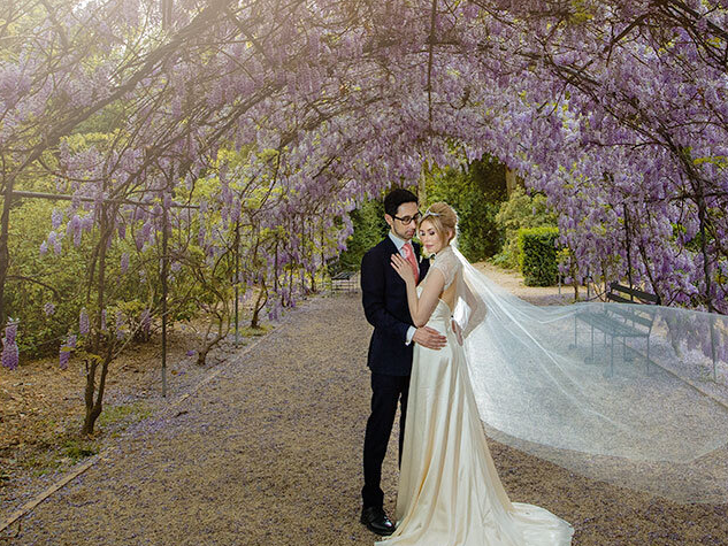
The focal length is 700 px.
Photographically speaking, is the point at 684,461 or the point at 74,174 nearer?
the point at 684,461

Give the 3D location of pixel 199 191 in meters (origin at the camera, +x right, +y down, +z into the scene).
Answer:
(-2.04, -1.05, 8.94)

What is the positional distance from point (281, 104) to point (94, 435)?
3.63 m

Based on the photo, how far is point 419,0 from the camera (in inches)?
202

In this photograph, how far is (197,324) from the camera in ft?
33.9

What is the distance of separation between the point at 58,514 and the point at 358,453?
1.74 meters

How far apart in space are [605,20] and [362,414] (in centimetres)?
346

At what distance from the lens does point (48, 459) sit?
4.82m

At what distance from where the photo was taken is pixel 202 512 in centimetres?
388

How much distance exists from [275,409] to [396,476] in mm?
1868

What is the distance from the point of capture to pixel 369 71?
7.25 metres

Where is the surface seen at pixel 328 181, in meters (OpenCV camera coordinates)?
(-0.55, -1.51, 11.28)

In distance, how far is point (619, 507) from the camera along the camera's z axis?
12.2 feet

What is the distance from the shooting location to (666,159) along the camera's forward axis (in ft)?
19.4

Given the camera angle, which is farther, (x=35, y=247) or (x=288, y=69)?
(x=35, y=247)

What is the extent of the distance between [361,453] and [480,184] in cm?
1658

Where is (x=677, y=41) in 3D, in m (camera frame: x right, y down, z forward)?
(2.18, -1.60, 4.52)

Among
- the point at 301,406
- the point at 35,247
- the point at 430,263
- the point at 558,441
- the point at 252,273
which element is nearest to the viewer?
the point at 430,263

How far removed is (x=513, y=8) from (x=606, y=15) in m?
0.72

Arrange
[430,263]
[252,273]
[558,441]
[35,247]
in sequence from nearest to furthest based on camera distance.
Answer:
[430,263] → [558,441] → [35,247] → [252,273]

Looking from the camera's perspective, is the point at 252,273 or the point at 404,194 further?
the point at 252,273

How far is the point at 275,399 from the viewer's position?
629 cm

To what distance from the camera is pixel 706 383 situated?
386cm
